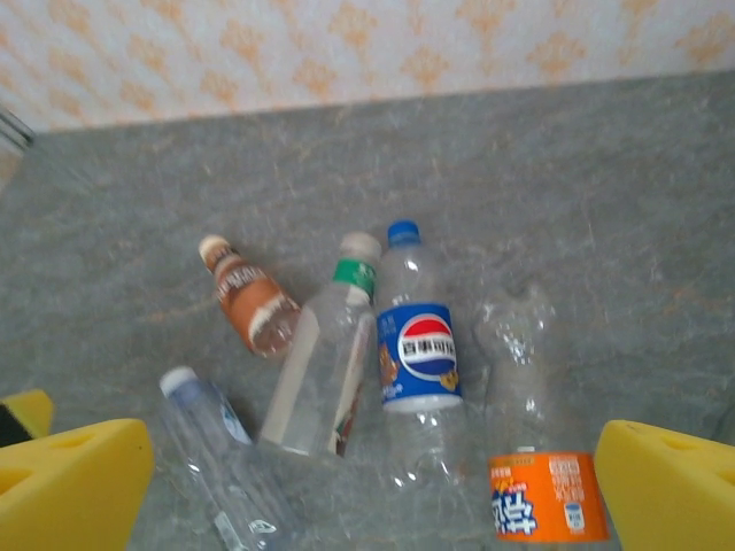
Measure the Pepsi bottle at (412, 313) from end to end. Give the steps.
True size ≈ 22.1 cm
Edges: (401, 220), (432, 475)
Size in pixels = √((432 − 401)² + (475 − 220)²) = 257 px
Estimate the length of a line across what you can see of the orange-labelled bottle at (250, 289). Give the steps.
True size ≈ 5.3 cm
Edges: (225, 313), (267, 274)
Size in pixels = √((267 − 225)² + (313 − 274)²) = 57 px
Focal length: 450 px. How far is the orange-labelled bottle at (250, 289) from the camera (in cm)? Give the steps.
Depth = focal length × true size / size in pixels = 450 × 5.3 / 57 = 41.8 cm
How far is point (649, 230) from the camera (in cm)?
40.4
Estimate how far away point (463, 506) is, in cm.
34.0
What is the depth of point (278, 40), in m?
0.529
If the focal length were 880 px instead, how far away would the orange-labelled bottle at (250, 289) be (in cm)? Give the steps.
Depth = focal length × true size / size in pixels = 880 × 5.3 / 57 = 81.8 cm
